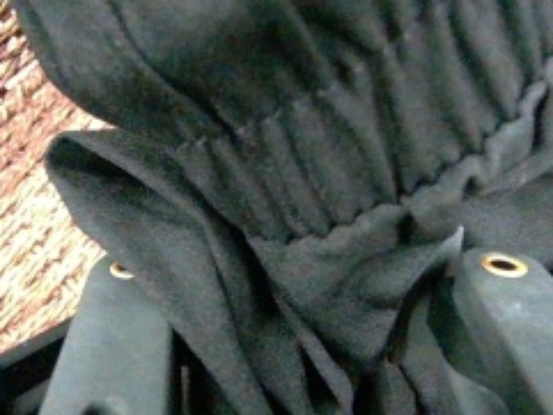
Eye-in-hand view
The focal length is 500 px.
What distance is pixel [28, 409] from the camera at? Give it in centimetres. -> 6.1 centimetres.
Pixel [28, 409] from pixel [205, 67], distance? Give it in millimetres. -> 48 millimetres.
